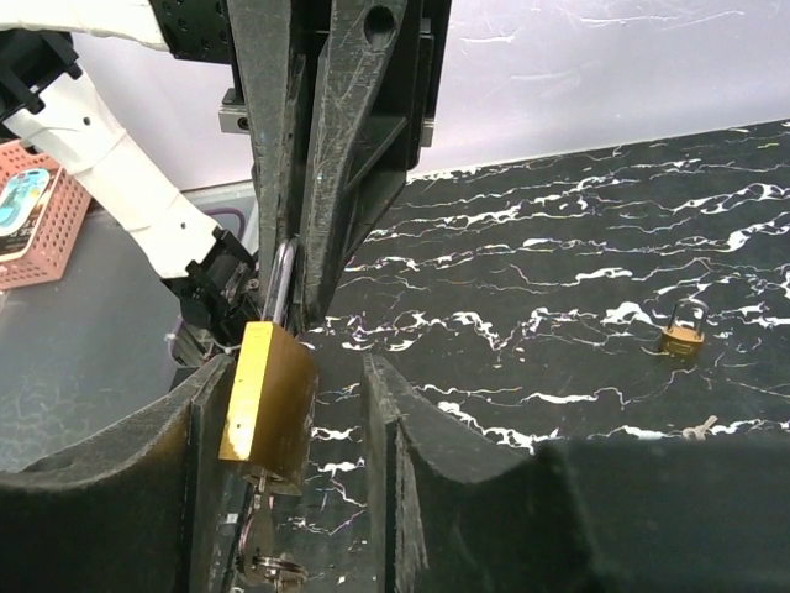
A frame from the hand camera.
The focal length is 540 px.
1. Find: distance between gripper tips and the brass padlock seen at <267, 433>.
roughly 3.8 cm
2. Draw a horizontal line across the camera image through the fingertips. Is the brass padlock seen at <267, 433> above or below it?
below
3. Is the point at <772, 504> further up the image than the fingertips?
no
